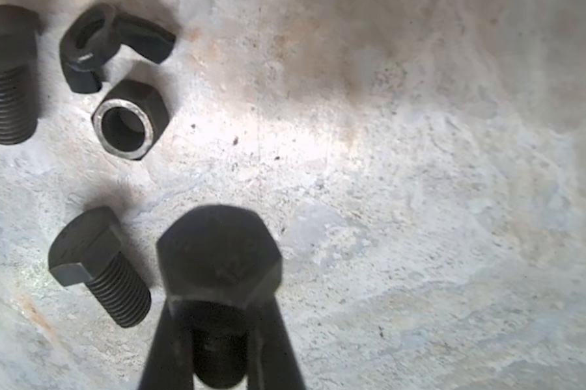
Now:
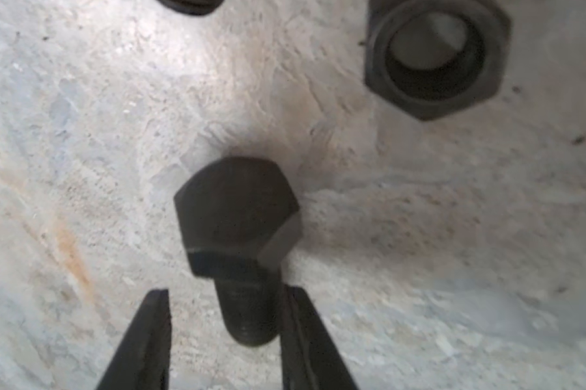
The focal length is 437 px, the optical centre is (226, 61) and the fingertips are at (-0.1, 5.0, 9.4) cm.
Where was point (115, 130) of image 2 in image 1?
[25, 217]
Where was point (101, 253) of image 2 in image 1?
[49, 302]
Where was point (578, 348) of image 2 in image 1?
[315, 263]
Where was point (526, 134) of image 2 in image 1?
[212, 147]
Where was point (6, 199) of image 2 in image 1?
out of view
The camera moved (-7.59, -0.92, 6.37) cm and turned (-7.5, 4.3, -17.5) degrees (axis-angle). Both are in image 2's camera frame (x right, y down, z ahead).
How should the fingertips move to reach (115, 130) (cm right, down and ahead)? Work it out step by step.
In image 1: (25, 217)
Lens distortion: small
With the camera's turn undone = (25, 217) rotated by (7.5, -4.3, 17.5) degrees = (-39, 89)
Shift in x = -39 - 115 = -154 px
Pixels from centre = -39 - 226 = -265 px
Depth = (focal length · move right - pixels from centre · move ahead) / shift = (437 · (-7.59) - (-265) · 6.37) / (-154) = (-3316.83 - (-1688.05)) / (-154) = -1628.78 / (-154) = 10.6 cm
Right of the camera = (x - centre x) · depth / focal length = (115 - 226) · 10.6 / 437 = -2.7 cm
Down from the camera = (y - centre y) · depth / focal length = (130 - 61) · 10.6 / 437 = 1.7 cm
Offset = (right, down, depth) - fingertips = (-2.7, 1.7, 10.6) - (-0.1, 5.0, 9.4) = (-2.6, -3.3, 1.2) cm
Between the fingers? no
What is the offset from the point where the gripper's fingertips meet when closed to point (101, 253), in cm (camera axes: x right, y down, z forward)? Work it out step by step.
In image 1: (49, 302)
Lens distortion: small
With the camera's turn undone = (49, 302) rotated by (7.5, -4.3, 17.5) degrees = (-35, 174)
Shift in x = -35 - 101 = -136 px
Pixels from centre = -35 - 226 = -261 px
Depth = (focal length · move right - pixels from centre · move ahead) / shift = (437 · (-7.59) - (-261) · 6.37) / (-136) = (-3316.83 - (-1662.57)) / (-136) = -1654.26 / (-136) = 12.2 cm
Right of the camera ≈ -3.5 cm
Down from the camera ≈ 5.0 cm
Offset = (right, down, depth) - fingertips = (-3.5, 5.0, 12.2) - (-0.1, 5.0, 9.4) = (-3.4, 0.0, 2.8) cm
Between the fingers? no
